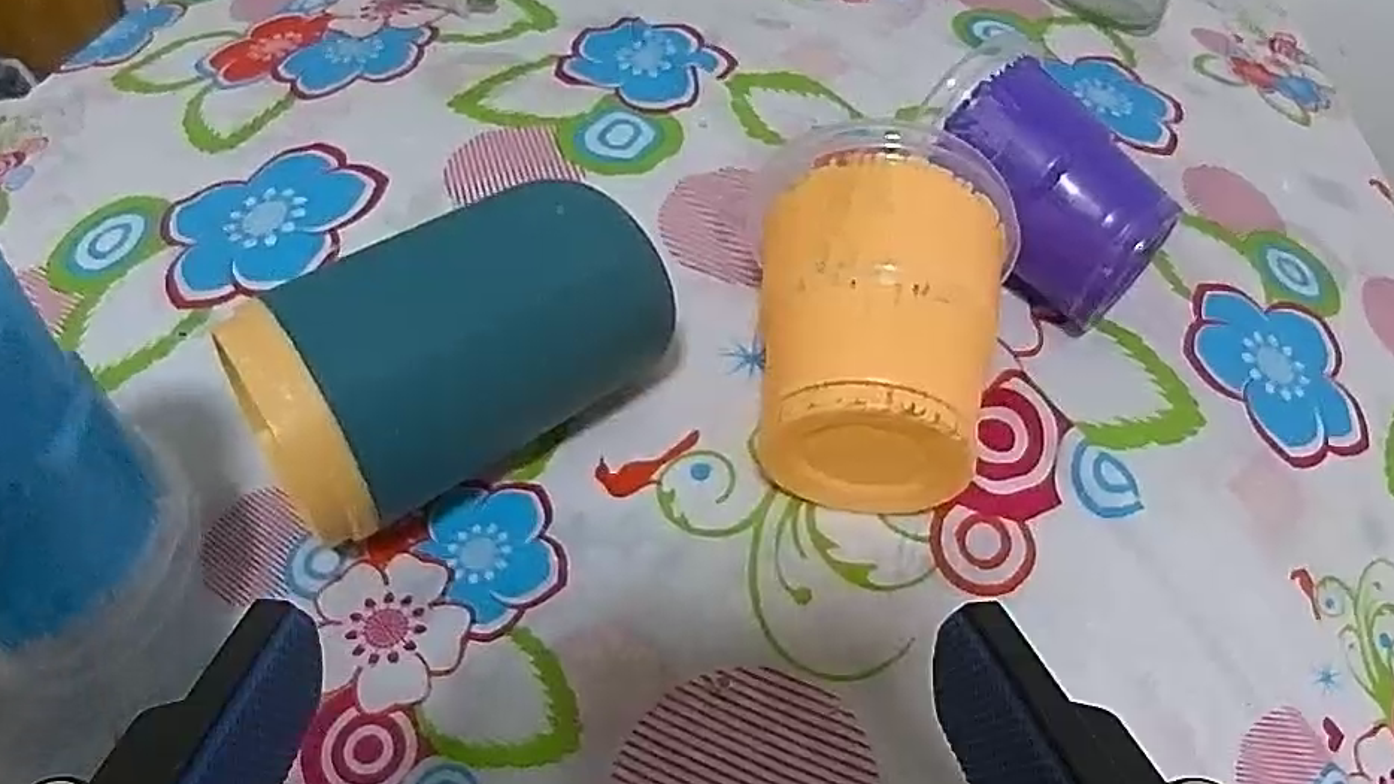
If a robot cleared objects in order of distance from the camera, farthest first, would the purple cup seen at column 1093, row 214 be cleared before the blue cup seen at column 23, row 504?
yes
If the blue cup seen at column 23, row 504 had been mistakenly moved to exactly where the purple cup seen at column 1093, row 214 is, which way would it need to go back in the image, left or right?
left
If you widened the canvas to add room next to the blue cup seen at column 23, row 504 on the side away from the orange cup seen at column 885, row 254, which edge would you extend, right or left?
left
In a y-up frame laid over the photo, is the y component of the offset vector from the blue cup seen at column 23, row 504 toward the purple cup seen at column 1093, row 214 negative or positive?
positive
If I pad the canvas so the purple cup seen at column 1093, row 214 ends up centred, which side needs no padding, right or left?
left
